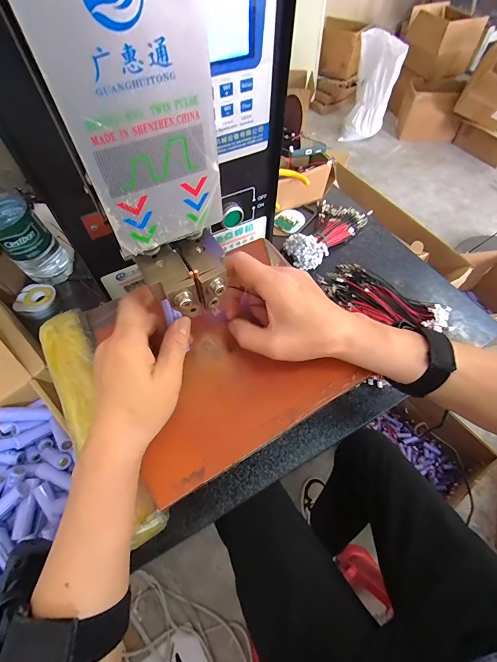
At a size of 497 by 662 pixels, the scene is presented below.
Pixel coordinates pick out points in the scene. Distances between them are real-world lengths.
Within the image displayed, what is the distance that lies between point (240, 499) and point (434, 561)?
33.9 centimetres

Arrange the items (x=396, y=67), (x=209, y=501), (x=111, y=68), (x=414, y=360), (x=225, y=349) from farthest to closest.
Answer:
1. (x=396, y=67)
2. (x=209, y=501)
3. (x=225, y=349)
4. (x=414, y=360)
5. (x=111, y=68)

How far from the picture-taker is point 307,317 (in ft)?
0.798

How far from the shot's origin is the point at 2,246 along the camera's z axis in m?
0.399

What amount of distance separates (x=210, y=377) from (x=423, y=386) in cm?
18.4

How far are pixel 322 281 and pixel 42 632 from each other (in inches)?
18.26

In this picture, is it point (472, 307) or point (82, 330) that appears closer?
point (82, 330)

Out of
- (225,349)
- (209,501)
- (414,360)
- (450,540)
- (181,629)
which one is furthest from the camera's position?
(181,629)

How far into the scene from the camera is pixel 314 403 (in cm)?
26.6

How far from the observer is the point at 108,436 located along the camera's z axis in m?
0.202

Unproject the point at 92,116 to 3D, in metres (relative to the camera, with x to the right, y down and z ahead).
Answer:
(-0.065, -0.090, 0.131)

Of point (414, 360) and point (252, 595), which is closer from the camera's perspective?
point (414, 360)

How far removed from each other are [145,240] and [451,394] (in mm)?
276

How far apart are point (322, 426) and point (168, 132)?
1.089 ft

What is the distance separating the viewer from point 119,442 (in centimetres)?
20.1

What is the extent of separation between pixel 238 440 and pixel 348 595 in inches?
13.67

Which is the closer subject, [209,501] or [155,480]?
[155,480]

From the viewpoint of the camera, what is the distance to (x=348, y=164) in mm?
2288

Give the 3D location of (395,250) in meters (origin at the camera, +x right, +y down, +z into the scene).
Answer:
(0.253, -0.138, 0.537)

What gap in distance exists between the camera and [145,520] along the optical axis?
8.50 inches

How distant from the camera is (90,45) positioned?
4.52 inches

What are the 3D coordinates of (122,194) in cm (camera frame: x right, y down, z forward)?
(-6.5, -7.0, 16.1)

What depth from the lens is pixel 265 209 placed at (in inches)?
15.51
